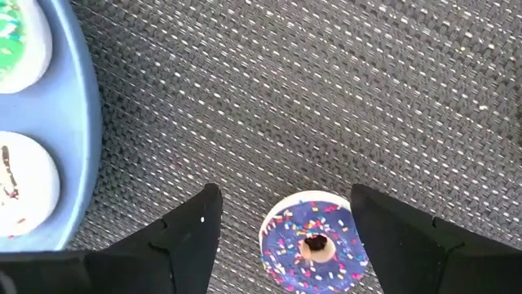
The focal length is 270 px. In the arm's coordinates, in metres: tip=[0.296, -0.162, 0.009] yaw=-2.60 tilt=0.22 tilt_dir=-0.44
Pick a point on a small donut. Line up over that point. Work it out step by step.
Small donut: pixel (29, 180)
Going straight down, the gripper lands at: (290, 182)
Error right in the picture ≈ -0.112 m
Error up in the picture ≈ 0.003 m
Picture right, in the arm's axes = (cos(yaw), sin(yaw)) = (cos(-2.60), sin(-2.60)) = (-0.857, -0.516)
Picture up, in the arm's axes = (-sin(yaw), cos(yaw)) = (0.516, -0.857)
Move = error right * picture right + error up * picture up = -0.112 * (-0.857, -0.516) + 0.003 * (0.516, -0.857) = (0.098, 0.055) m
Goal = tip + move = (0.296, -0.162) + (0.098, 0.055) = (0.394, -0.107) m
Distance to move = sqrt(0.098^2 + 0.055^2) = 0.112 m
Lined up before moving (within 0.02 m)? 0.112 >= 0.02, so no
